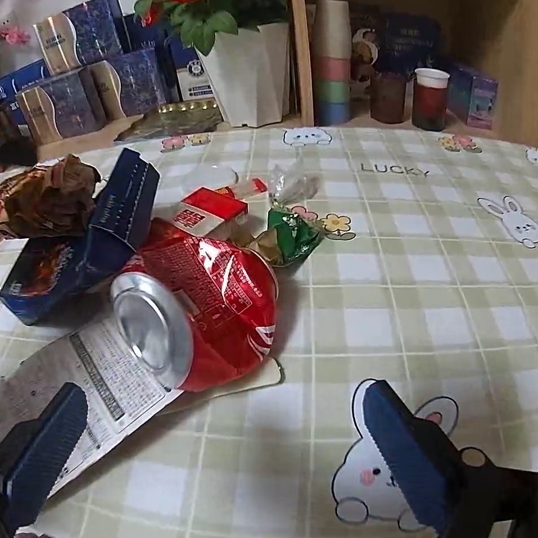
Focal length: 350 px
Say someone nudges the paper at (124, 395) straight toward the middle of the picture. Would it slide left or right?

right

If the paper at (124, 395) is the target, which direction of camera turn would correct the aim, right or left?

left

